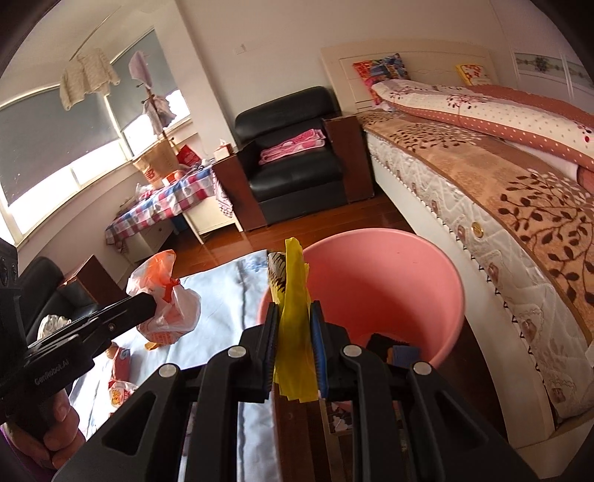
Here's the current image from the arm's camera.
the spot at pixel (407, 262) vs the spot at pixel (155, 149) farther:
spot at pixel (155, 149)
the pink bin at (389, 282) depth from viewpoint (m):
0.32
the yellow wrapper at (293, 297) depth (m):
0.11
